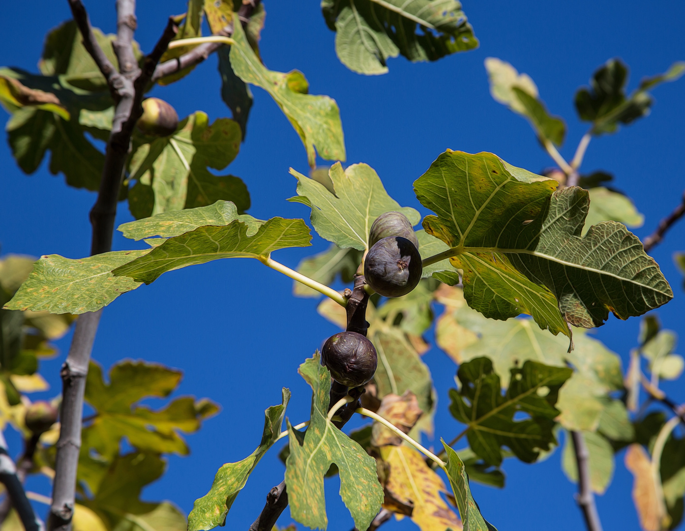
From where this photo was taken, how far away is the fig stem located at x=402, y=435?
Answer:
0.603 m
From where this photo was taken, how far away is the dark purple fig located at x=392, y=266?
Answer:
0.567 m
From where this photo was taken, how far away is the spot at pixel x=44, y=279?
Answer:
0.543 m
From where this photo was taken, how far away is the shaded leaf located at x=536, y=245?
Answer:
0.564 m
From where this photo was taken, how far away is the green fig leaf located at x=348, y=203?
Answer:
0.666 m
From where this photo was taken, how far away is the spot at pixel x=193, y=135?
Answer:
0.885 m
